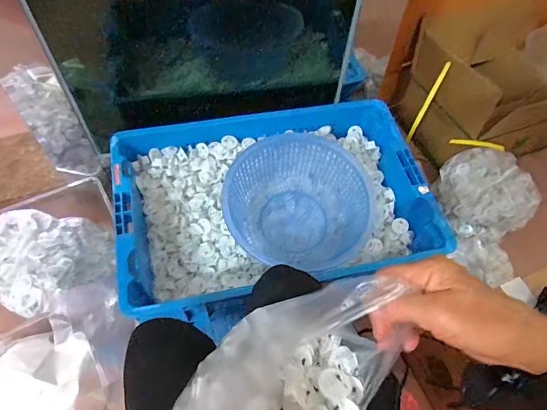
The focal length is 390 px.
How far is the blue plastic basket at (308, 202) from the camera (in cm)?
77.6
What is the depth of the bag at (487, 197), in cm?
98.6
